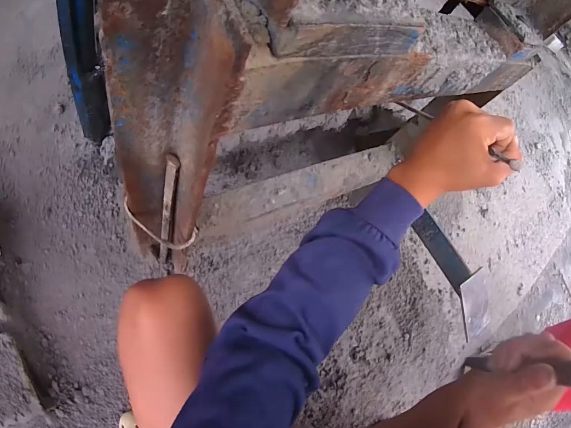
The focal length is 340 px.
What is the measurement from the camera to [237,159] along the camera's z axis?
2.491 feet

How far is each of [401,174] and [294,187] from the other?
0.220 metres

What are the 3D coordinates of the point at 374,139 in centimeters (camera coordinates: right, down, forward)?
(19.9, -16.9, 72.4)

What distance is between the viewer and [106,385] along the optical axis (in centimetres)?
50.4

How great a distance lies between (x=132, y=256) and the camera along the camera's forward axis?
2.012ft

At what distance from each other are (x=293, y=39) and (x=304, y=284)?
205 millimetres

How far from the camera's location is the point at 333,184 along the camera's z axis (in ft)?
1.724

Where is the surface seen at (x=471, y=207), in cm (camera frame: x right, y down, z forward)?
(60.6, -2.0, 97.9)

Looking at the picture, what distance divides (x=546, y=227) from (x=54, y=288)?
1722 millimetres

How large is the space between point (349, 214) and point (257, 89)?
0.166 m

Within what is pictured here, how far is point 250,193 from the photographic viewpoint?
1.549 feet

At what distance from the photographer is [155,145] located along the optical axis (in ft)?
0.926

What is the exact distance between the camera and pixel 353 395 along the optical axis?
0.622 m

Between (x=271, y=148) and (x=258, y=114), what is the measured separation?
2.014ft

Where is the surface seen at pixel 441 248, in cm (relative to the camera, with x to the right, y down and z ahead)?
(36.1, 8.4, 72.1)

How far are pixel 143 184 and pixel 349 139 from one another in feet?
1.686

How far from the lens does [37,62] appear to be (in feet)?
2.148

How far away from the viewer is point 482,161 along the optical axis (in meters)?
0.247
